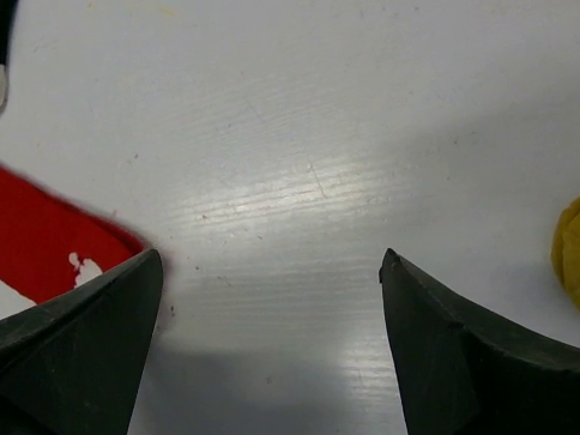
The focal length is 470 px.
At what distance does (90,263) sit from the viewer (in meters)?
0.31

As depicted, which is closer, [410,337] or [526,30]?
[410,337]

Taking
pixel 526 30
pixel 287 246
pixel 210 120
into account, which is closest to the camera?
pixel 526 30

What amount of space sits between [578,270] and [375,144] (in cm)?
10.6

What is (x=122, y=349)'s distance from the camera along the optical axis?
0.12 m

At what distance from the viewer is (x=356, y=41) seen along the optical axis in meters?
0.24

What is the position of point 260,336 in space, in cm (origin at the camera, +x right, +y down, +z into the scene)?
(-1.7, 6.7, 26.8)

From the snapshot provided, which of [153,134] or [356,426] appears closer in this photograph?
[356,426]

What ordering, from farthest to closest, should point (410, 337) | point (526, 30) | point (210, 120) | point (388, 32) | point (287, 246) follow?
point (210, 120) > point (287, 246) > point (388, 32) > point (526, 30) > point (410, 337)

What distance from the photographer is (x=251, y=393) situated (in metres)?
0.27

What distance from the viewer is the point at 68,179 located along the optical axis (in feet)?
1.10

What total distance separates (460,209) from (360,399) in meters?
0.11

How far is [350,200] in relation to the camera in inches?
9.69

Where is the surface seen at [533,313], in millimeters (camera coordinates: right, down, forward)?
(108, 42, 209)

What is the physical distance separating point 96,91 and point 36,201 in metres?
0.09

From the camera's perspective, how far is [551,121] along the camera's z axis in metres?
0.21

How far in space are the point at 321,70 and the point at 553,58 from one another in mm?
111

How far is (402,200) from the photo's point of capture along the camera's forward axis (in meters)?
0.23

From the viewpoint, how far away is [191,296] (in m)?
0.29

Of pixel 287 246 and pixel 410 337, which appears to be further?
pixel 287 246

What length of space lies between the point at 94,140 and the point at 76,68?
57 mm

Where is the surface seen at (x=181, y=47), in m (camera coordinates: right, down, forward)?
(-0.069, -0.108, 0.294)

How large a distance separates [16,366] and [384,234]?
19.0cm
